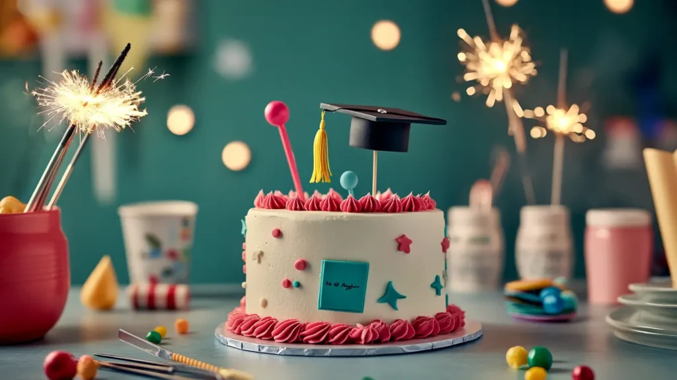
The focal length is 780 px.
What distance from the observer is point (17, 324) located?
1.99m

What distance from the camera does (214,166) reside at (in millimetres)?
3230

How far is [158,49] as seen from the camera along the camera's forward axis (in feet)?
10.5

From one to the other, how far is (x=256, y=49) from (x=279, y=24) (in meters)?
0.14

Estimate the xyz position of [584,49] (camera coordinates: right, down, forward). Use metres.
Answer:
(1.03, -0.59, 3.27)

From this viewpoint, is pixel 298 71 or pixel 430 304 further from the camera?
pixel 298 71

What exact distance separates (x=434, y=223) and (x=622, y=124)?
5.19 ft

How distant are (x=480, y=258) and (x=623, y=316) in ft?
3.11

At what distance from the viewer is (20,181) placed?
3.18m

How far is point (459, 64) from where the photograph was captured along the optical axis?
10.6 ft

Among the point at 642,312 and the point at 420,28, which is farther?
the point at 420,28

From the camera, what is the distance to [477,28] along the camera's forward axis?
3.24 metres

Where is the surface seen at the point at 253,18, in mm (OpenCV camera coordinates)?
(-353, -713, 3240)

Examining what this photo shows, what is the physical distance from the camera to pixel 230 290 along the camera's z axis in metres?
3.11

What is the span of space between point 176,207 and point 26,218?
104 centimetres

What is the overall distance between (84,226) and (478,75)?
172cm

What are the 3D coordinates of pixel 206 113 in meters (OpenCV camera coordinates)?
(-0.55, -0.32, 3.23)

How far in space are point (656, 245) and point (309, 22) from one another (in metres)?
1.72

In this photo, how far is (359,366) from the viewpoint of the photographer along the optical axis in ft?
5.65

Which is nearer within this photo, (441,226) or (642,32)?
(441,226)

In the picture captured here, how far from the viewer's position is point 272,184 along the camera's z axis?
3.23m
